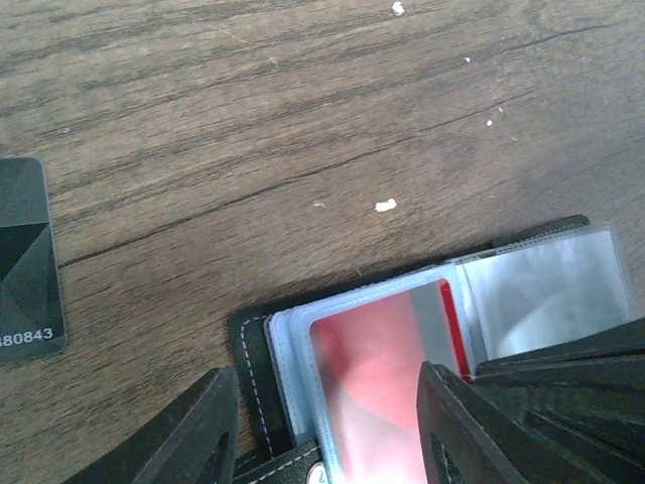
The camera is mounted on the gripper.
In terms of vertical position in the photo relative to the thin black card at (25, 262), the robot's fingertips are further down.
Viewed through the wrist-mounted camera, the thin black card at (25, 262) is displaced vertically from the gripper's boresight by 2.3 centimeters up.
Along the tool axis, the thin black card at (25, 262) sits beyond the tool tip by 2.1 centimeters.
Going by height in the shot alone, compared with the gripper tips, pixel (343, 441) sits lower.
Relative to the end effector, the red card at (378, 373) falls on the right.
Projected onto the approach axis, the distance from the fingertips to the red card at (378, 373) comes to 2.1 centimeters.
